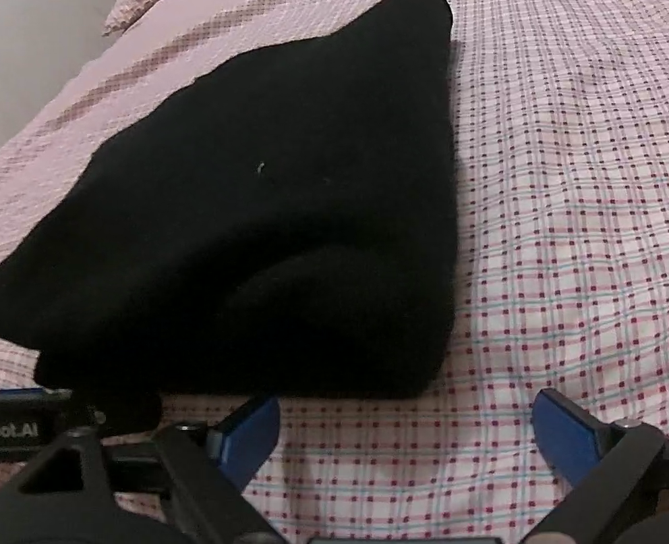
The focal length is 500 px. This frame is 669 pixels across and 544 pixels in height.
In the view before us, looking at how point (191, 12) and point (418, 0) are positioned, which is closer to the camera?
point (418, 0)

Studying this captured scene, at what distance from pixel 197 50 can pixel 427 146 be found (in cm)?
46.4

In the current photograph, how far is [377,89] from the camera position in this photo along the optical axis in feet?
0.693

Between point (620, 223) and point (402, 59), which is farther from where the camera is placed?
point (402, 59)

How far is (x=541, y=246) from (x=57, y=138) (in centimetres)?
65.0

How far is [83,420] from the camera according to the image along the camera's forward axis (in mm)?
168

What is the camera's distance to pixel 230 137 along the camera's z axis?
0.228 m

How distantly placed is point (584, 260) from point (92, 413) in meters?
0.192

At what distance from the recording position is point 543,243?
16.9 cm

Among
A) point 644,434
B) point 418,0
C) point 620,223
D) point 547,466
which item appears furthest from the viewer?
point 418,0

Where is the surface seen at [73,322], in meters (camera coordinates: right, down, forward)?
(-0.112, 0.020, 0.192)

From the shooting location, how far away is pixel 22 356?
0.269 meters

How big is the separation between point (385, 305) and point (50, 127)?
2.241 feet

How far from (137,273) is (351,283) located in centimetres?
9.0

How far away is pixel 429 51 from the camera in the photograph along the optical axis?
0.246 metres

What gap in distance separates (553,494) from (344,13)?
1.427 feet

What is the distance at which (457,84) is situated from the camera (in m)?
0.256

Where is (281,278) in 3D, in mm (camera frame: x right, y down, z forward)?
(-17, 2, 163)

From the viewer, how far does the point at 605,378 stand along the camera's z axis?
13.5 centimetres

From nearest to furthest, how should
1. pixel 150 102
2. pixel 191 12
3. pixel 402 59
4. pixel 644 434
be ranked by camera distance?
pixel 644 434
pixel 402 59
pixel 150 102
pixel 191 12

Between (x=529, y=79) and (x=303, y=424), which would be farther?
(x=529, y=79)

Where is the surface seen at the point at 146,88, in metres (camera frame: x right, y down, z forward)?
(-0.222, -0.210, 0.520)

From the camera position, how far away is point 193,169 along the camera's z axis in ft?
0.734
